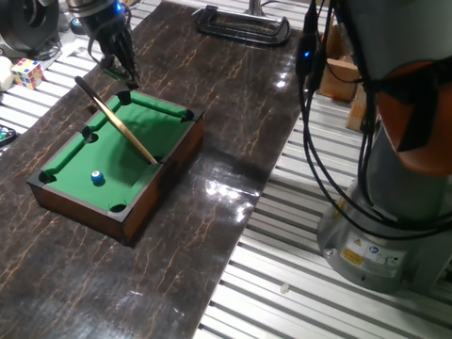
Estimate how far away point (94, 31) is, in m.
0.724
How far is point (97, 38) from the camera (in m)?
0.733
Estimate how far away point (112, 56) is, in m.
0.768
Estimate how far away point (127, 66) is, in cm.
79.6
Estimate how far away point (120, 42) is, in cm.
75.8
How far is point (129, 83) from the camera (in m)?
0.822
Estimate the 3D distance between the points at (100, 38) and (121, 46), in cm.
4.3
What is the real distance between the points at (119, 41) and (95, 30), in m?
0.049
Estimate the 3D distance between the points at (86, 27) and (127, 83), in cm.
13.4
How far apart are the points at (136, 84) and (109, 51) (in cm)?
10.1
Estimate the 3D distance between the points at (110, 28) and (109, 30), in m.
0.004
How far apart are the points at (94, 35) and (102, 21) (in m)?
0.031
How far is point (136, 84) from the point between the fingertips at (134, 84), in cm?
1.8
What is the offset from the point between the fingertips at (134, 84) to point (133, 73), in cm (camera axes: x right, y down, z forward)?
0.0, -1.8, -1.2
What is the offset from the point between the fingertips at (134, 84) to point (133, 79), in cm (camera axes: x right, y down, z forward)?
0.1, -0.4, -2.4
